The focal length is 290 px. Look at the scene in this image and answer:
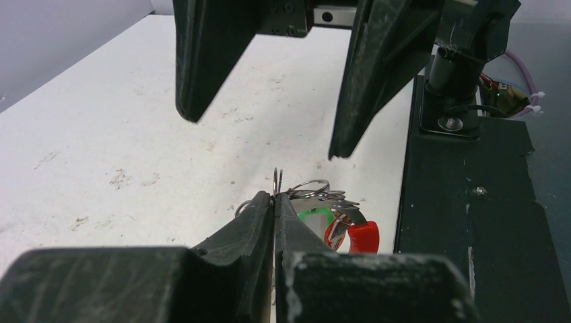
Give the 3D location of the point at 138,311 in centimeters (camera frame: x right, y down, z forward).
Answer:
(-1.5, 1.5, 2.9)

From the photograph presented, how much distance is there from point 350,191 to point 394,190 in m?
0.048

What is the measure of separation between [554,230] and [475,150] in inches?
4.45

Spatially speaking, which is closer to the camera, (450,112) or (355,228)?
(355,228)

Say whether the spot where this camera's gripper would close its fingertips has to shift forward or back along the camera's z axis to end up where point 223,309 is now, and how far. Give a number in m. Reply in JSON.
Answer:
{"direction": "back", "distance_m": 0.095}

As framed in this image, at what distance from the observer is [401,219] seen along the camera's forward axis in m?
0.302

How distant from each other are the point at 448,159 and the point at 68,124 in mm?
579

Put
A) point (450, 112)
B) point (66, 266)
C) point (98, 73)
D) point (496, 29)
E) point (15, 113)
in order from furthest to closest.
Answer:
point (98, 73)
point (15, 113)
point (450, 112)
point (496, 29)
point (66, 266)

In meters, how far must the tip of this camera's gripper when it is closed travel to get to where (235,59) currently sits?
0.081

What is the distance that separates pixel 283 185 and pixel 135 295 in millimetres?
319

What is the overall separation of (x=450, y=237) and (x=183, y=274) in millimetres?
308

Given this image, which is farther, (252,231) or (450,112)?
(450,112)

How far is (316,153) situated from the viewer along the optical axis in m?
0.377

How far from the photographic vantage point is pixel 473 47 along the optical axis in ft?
1.068

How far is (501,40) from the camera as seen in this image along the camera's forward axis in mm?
328

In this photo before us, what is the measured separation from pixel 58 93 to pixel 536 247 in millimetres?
758

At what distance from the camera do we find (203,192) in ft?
1.162

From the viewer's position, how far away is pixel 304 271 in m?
0.031

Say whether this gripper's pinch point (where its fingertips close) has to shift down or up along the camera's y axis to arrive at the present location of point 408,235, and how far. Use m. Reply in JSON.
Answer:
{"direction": "down", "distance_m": 0.053}

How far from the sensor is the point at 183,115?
5.45 inches

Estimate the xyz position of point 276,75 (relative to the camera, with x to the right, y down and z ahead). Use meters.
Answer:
(-0.013, -0.159, 0.514)

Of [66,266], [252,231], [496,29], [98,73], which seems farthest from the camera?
[98,73]

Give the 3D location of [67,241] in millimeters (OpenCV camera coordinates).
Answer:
(-246, 87, 327)

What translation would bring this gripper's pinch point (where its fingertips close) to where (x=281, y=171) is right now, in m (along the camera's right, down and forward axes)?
(0.002, -0.009, 0.212)

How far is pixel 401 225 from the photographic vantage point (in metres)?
0.297

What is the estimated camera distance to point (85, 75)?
59.5 cm

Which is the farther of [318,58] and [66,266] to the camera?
[318,58]
